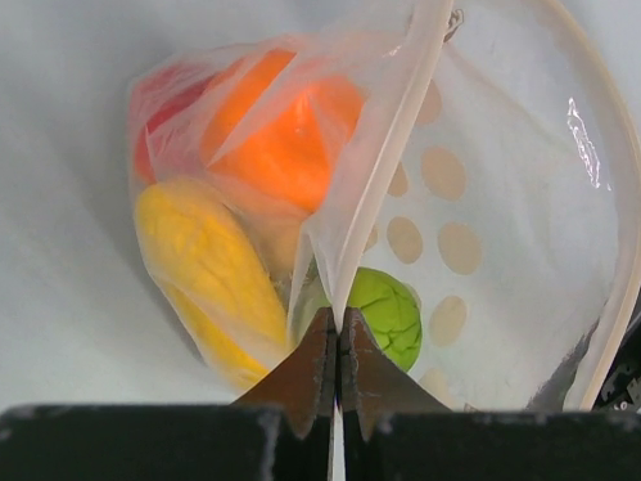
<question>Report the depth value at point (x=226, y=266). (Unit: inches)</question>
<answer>10</answer>
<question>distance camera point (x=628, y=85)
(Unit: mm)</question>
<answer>537</answer>
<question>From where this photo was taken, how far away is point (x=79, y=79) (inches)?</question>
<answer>11</answer>
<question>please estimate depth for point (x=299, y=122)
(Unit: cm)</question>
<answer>26</answer>
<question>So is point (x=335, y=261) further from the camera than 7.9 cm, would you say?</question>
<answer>yes</answer>
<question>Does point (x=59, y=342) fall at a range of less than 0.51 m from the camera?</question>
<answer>yes</answer>
